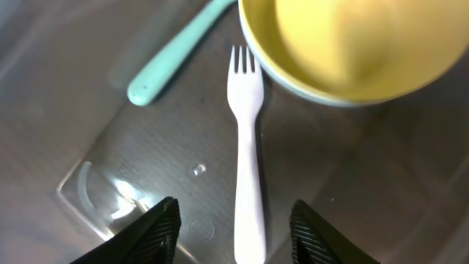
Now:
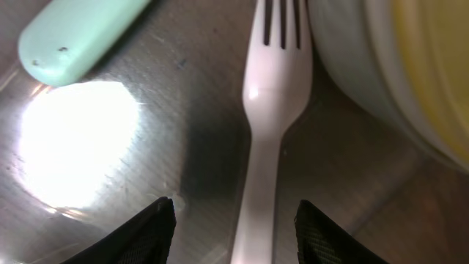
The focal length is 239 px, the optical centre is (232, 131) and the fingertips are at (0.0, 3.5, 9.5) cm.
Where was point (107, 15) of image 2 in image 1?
[162, 72]
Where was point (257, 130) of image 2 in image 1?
[239, 117]
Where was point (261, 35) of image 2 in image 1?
[235, 72]
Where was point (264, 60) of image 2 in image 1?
[236, 81]
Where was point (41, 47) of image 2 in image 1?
[136, 87]
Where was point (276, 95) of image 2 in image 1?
[245, 96]
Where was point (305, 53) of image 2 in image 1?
[257, 73]
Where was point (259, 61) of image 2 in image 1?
[233, 82]
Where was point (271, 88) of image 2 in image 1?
[241, 92]
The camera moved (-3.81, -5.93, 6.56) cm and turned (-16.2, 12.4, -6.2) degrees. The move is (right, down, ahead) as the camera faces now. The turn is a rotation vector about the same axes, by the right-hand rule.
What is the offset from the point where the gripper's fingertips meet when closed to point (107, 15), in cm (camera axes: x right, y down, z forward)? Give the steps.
In image 1: (162, 72)
Lens distortion: small
With the camera's turn undone = (162, 72) rotated by (16.2, -12.4, 6.2) degrees = (99, -31)
Shift in y = -31 - 15 = -46 px
Pixels from centre = -31 - 131 = -162 px
Depth = (focal length * move down - pixels from centre * move ahead) / shift = (239 * (-5.93) - (-162) * 6.56) / (-46) = (-1417.27 - (-1062.72)) / (-46) = -354.55 / (-46) = 7.7 cm
Right of the camera = (x - centre x) * depth / focal length = (107 - 232) * 7.7 / 239 = -4.0 cm
Down from the camera = (y - centre y) * depth / focal length = (15 - 131) * 7.7 / 239 = -3.7 cm
Offset = (right, down, depth) - fingertips = (-4.0, -3.7, 7.7) - (0.0, 3.5, 9.5) = (-4.0, -7.2, -1.8) cm
Would the fingertips close on that exact spot? no
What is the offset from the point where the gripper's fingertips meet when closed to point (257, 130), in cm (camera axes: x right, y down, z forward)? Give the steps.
In image 1: (239, 117)
Lens distortion: small
With the camera's turn undone = (239, 117) rotated by (16.2, -12.4, 6.2) degrees = (191, 43)
Shift in y = 43 - 130 = -87 px
Pixels from centre = 43 - 131 = -88 px
Depth = (focal length * move down - pixels from centre * move ahead) / shift = (239 * (-5.93) - (-88) * 6.56) / (-87) = (-1417.27 - (-577.28)) / (-87) = -839.99 / (-87) = 9.7 cm
Right of the camera = (x - centre x) * depth / focal length = (257 - 232) * 9.7 / 239 = 1.0 cm
Down from the camera = (y - centre y) * depth / focal length = (130 - 131) * 9.7 / 239 = 0.0 cm
Offset = (right, down, depth) - fingertips = (1.0, 0.0, 9.7) - (0.0, 3.5, 9.5) = (1.0, -3.5, 0.2) cm
Would the fingertips close on that exact spot? no
